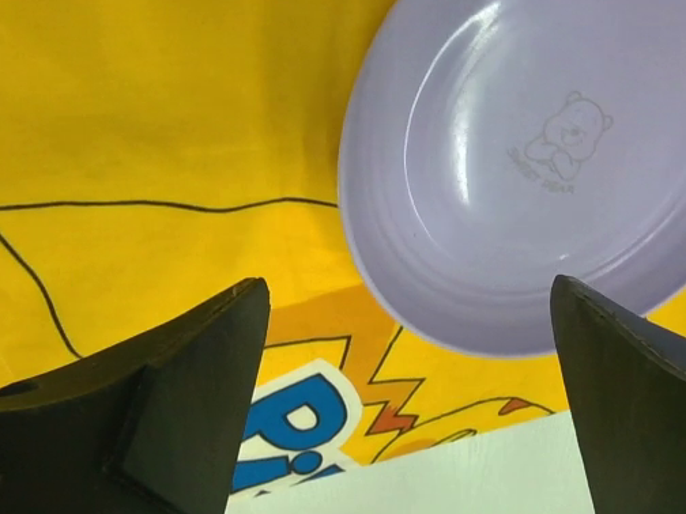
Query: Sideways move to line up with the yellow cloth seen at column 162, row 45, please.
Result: 7.6 centimetres left
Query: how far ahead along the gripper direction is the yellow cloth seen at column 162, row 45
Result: 6.4 centimetres
